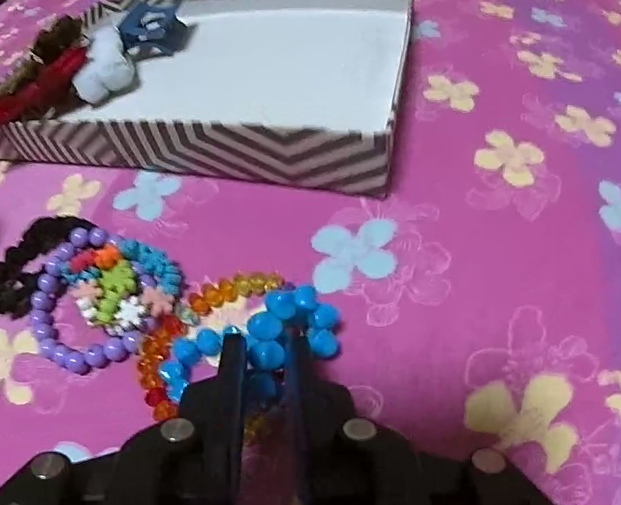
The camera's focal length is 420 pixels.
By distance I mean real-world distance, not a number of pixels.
Q: Point (151, 328) from point (174, 484), distance?
A: 9.5 centimetres
Q: Point (611, 132) from point (462, 266), distance?
A: 15.5 centimetres
Q: Point (589, 293) from point (379, 37), distance?
A: 23.1 centimetres
Q: Which has the lower depth value, point (589, 293) or point (174, 484)?
A: point (174, 484)
Q: Are the camera and point (127, 212) more than 50 centimetres apart? (yes/no)
A: no
